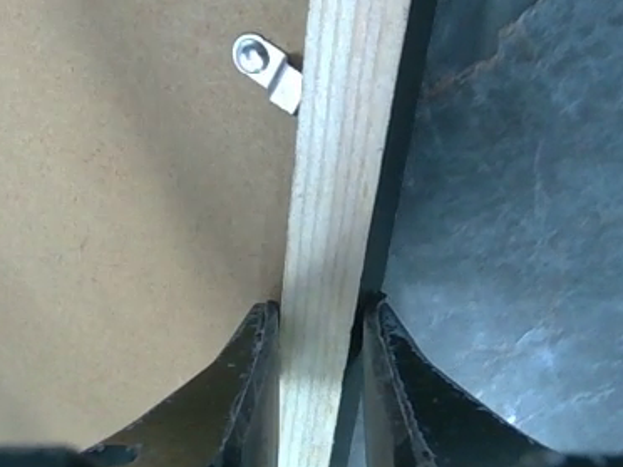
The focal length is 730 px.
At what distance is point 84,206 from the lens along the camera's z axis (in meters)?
0.176

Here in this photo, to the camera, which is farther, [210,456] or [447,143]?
[447,143]

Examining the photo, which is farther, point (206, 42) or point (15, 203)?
point (15, 203)

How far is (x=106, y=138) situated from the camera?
0.163 m

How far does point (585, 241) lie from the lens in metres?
0.138

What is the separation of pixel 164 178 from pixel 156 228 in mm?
14

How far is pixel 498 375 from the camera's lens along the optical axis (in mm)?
162

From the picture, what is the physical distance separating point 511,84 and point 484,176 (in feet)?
0.063

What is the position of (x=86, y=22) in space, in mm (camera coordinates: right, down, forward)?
(-47, -44, 152)

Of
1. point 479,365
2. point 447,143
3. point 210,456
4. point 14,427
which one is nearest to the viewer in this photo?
point 210,456

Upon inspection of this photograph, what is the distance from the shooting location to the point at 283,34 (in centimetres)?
13.8

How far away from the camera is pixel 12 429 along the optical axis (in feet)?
0.770

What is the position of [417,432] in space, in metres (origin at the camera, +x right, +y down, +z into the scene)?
(0.012, 0.022, 0.081)

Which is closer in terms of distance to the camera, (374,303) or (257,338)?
(257,338)

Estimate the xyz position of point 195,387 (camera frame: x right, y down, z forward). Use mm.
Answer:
(-16, 21, 98)

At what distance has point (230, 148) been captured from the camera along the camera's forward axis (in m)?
0.153

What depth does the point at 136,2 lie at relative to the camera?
0.479 feet

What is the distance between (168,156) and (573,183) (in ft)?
0.278

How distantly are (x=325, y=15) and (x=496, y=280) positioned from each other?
0.065m

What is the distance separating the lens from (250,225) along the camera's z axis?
0.160 meters

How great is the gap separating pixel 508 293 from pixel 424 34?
0.057 metres

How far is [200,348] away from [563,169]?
10.0 cm

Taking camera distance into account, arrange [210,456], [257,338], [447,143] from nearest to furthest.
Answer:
[210,456] < [257,338] < [447,143]
